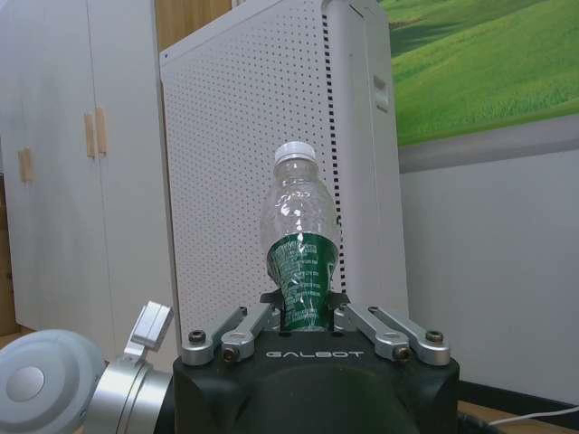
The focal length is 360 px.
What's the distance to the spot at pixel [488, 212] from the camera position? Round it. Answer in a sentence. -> The z-distance from the camera to the spot at pixel [488, 212] is 97cm.
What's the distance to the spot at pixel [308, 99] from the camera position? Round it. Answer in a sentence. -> The z-distance from the camera to the spot at pixel [308, 99] is 68cm.
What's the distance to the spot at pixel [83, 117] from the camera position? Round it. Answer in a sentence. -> The z-distance from the camera to the spot at pixel [83, 117] is 132cm.
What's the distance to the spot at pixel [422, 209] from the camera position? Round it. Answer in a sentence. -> The z-distance from the camera to the spot at pixel [422, 209] is 108cm.
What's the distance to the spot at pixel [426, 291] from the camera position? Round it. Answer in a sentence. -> The z-distance from the camera to the spot at pixel [426, 291] is 108cm.
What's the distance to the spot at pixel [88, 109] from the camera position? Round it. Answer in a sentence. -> The z-distance from the camera to the spot at pixel [88, 109] is 129cm.
